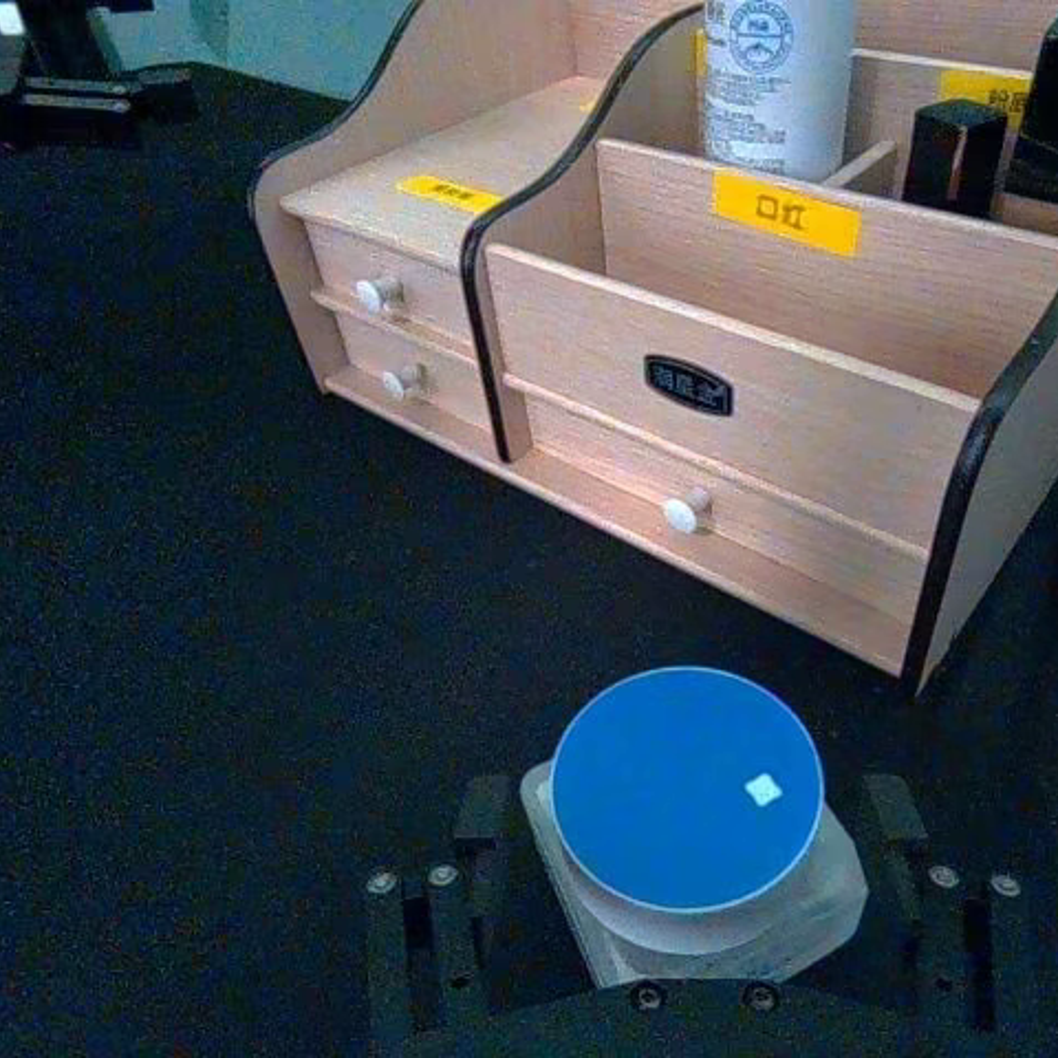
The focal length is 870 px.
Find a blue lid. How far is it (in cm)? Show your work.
Location: (686, 772)
Edge pixels: (552, 790), (823, 790)
Size in pixels = 823 - 552 = 271 px
Real size: about 5.2 cm
Distance = focal length * real size / size in pixels = 870 * 5.2 / 271 = 16.7 cm
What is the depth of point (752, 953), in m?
0.170
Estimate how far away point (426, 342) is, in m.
0.320
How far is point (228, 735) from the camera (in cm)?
25.2
